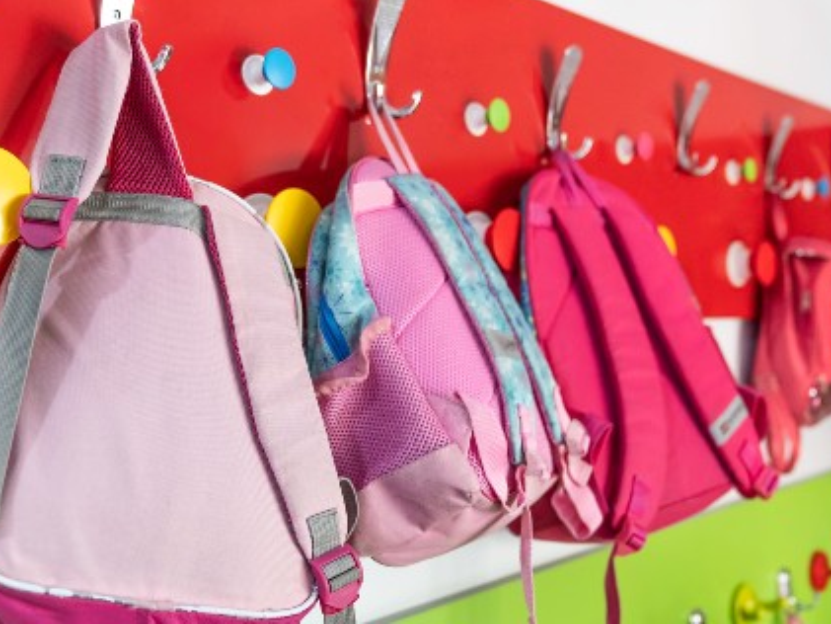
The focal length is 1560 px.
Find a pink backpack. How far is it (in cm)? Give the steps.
Position in the image: (806, 338)
Edges: (788, 470), (814, 237)
Size in the image = √((814 − 788)² + (470 − 237)²) = 234 px
Actual size ≈ 28.0 cm
Distance = focal length × actual size ÷ size in the image = 1560 × 28.0 ÷ 234 = 186.7 cm
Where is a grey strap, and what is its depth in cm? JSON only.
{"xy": [12, 356], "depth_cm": 97.1}
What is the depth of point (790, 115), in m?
1.966
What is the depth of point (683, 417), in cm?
144.8
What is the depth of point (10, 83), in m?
1.083
